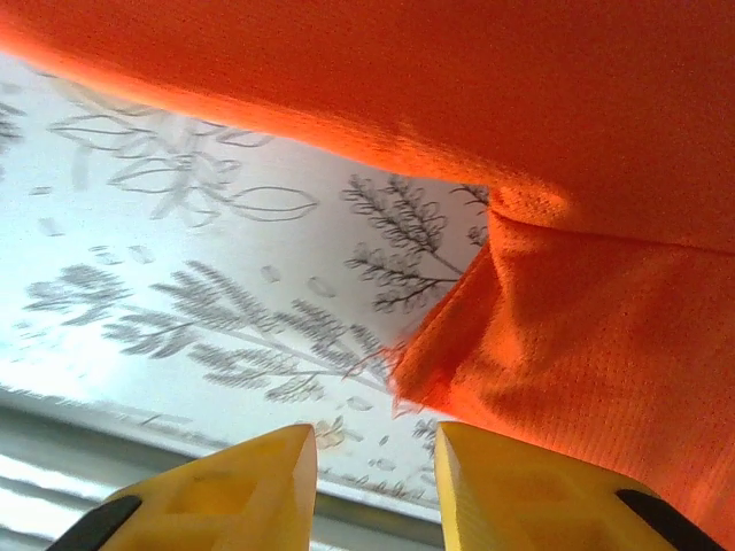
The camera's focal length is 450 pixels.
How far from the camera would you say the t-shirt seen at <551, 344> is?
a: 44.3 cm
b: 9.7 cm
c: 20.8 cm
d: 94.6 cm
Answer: b: 9.7 cm
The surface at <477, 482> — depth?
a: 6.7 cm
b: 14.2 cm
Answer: a: 6.7 cm
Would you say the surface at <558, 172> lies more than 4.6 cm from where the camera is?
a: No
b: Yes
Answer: b: Yes
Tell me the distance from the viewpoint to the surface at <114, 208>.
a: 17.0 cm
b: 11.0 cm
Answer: b: 11.0 cm
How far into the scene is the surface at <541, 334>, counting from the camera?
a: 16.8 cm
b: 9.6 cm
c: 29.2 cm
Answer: b: 9.6 cm
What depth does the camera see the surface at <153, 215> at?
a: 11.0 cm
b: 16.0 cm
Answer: a: 11.0 cm
